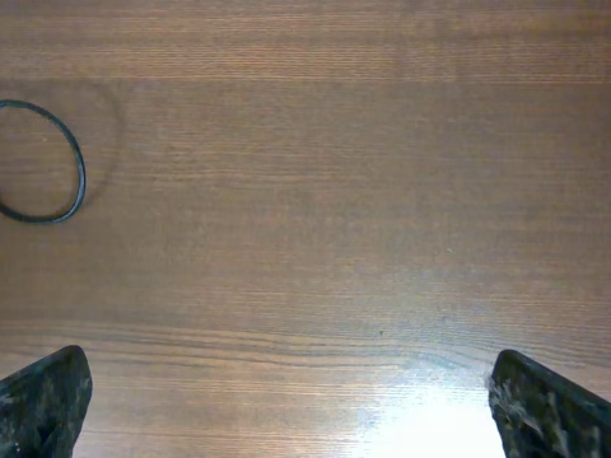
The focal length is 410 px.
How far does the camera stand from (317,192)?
1.311 feet

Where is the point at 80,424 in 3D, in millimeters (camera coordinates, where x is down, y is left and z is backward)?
(45, 51, -92)

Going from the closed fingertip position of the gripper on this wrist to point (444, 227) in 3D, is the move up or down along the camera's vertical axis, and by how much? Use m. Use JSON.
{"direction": "up", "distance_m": 0.036}

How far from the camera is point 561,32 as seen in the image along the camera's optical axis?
16.15 inches

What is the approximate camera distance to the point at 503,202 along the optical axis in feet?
1.34

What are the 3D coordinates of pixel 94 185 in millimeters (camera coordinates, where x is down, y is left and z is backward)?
(-42, 204, -390)

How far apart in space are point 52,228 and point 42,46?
0.581 feet

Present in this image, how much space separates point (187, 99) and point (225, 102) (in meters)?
0.04

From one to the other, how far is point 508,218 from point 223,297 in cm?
28.7

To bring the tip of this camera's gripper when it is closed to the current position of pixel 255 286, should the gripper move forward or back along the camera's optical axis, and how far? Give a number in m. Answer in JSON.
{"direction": "forward", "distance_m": 0.302}

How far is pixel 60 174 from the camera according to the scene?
388 millimetres

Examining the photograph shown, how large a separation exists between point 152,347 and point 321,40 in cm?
34.0

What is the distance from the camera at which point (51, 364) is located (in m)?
0.08

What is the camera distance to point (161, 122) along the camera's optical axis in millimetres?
392

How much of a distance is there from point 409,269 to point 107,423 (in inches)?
12.92

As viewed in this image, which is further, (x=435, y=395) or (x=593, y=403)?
(x=435, y=395)

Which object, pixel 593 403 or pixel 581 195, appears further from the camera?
pixel 581 195

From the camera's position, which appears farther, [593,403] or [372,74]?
[372,74]

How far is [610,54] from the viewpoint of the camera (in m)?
0.41

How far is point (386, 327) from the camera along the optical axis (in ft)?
1.32

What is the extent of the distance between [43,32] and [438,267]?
0.45 meters

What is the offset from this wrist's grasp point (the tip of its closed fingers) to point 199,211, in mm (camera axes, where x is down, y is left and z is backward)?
(-51, 99, -300)

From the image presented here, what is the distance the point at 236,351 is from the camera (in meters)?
0.40

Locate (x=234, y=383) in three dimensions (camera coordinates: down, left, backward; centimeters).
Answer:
(14.9, 6.8, -39.7)

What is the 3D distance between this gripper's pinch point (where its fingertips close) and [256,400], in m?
0.33
